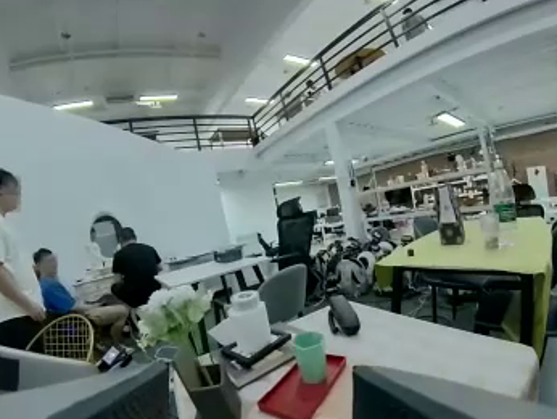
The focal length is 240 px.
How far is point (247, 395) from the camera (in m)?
0.449
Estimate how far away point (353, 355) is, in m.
0.507
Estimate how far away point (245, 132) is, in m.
5.149
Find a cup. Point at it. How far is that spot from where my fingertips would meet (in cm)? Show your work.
Where the fingertips would meet: pixel (242, 358), depth ≈ 10.7 cm
Cup: pixel (311, 355), depth ≈ 42.9 cm
Ahead = object depth − fingertip depth = 42.9 − 10.7 = 32.2 cm
Right of the fingertips ≈ 10.8 cm
Down from the fingertips ≈ 15.6 cm
Total distance = √(ahead² + right² + down²) = √(32.2² + 10.8² + 15.6²) = 37.4 cm
